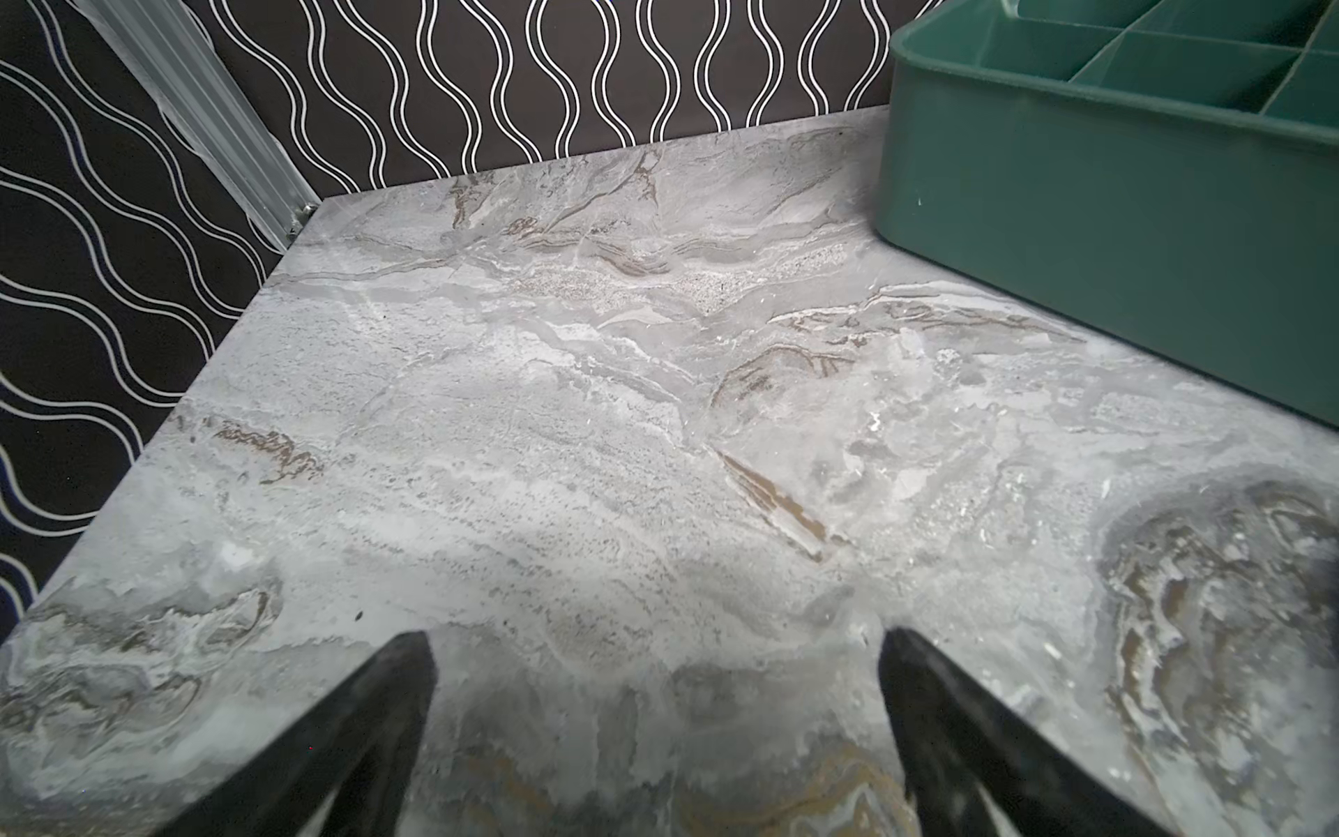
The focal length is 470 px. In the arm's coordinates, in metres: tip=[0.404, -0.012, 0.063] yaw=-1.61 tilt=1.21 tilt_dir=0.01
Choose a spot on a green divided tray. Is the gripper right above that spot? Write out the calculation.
Green divided tray: at (1113, 144)
Spot straight below the gripper: (680, 722)
Error right in the picture ≈ 0.158 m
Error up in the picture ≈ 0.135 m
Picture right, in the arm's axes = (cos(yaw), sin(yaw)) = (cos(-1.61), sin(-1.61)) = (-0.039, -0.999)
Picture up, in the arm's axes = (-sin(yaw), cos(yaw)) = (0.999, -0.039)
Move = error right · picture right + error up · picture up = 0.158 · (-0.039, -0.999) + 0.135 · (0.999, -0.039) = (0.129, -0.163) m
Goal = tip + move = (0.404, -0.012) + (0.129, -0.163) = (0.533, -0.175) m
Length of the move = √(0.129² + (-0.163)²) = 0.208 m
Lined up (within 0.02 m)? 0.208 ≥ 0.02, so no
